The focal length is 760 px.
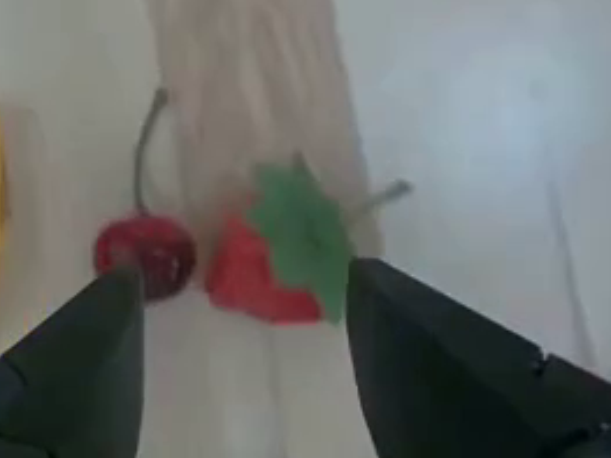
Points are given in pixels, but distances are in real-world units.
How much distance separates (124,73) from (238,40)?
30mm

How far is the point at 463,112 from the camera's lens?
193 mm

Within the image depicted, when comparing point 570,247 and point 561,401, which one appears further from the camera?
point 570,247

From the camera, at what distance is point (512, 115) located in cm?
19.4

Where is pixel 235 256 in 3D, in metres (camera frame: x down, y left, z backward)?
(0.006, 0.017, -0.176)

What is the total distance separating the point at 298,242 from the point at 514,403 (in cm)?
10.5

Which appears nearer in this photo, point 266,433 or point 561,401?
point 561,401

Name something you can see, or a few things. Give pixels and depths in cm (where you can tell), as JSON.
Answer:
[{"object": "cherry", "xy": [142, 252]}, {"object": "strawberry", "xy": [277, 259], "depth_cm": 17.1}]

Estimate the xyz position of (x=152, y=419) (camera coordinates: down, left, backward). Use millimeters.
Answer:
(47, 39, -189)

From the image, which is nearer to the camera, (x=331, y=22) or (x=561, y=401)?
(x=561, y=401)

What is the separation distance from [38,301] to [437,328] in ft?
0.426

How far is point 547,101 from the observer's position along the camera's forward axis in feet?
0.638

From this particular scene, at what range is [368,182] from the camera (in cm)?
19.2

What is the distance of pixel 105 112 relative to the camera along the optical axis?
0.186m

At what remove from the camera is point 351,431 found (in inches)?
7.60

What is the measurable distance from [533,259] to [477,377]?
126 millimetres

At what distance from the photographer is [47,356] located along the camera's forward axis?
73 millimetres

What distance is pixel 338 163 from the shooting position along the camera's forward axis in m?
0.191
